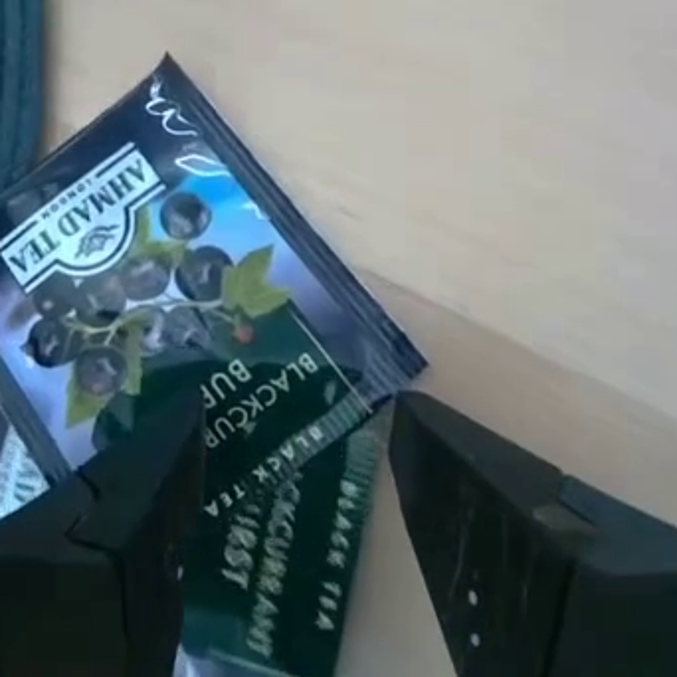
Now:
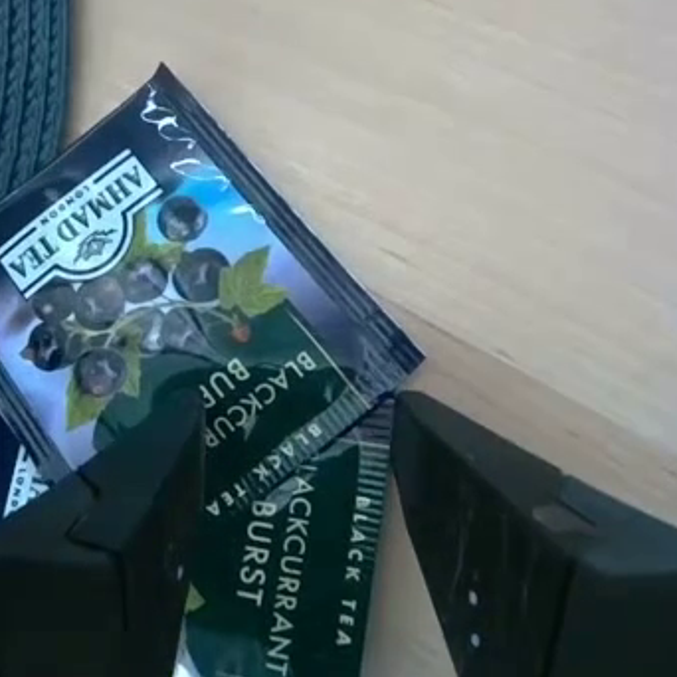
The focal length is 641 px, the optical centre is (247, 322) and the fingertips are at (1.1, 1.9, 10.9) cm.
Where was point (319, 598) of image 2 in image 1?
[302, 581]
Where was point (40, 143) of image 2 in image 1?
[18, 121]
